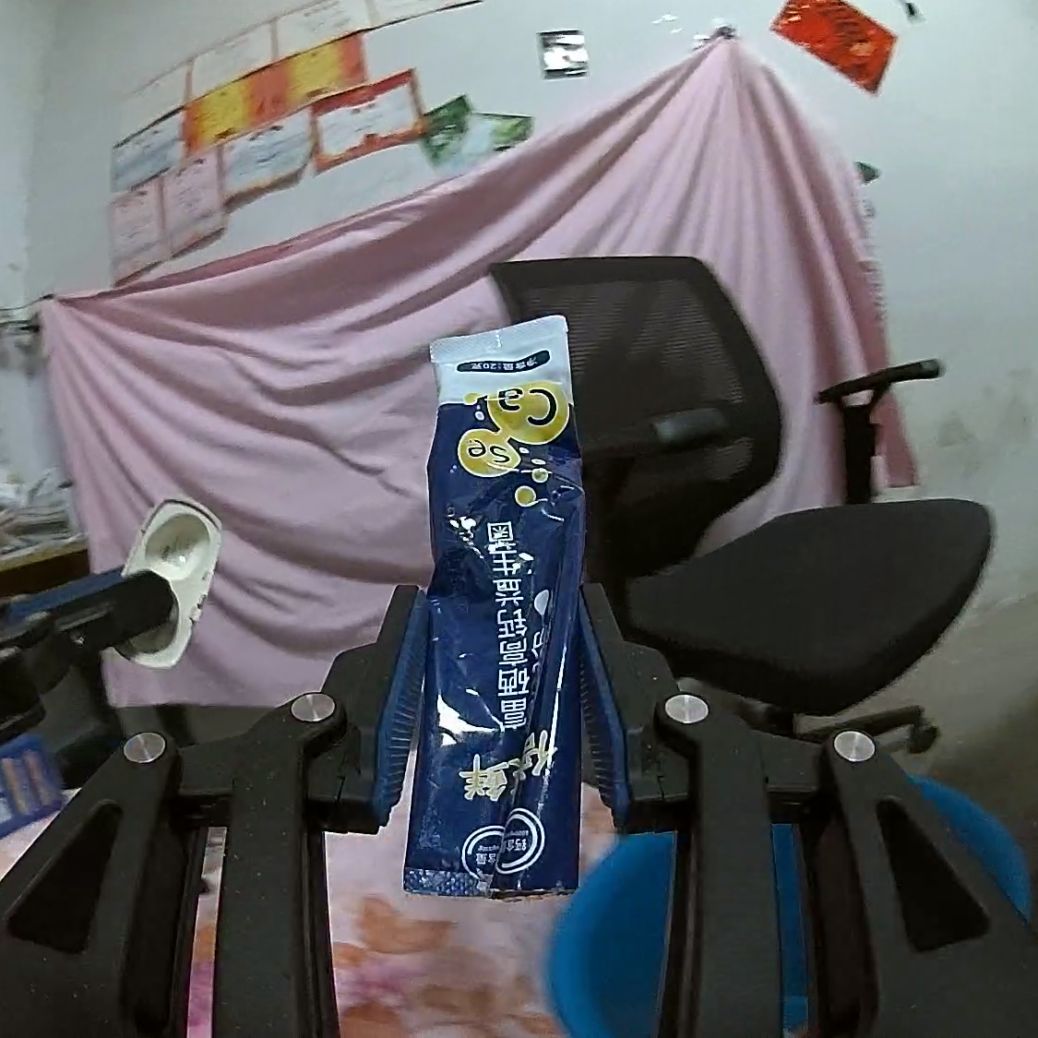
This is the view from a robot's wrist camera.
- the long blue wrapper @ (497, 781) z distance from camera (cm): 9.3
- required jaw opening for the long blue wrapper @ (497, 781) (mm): 31
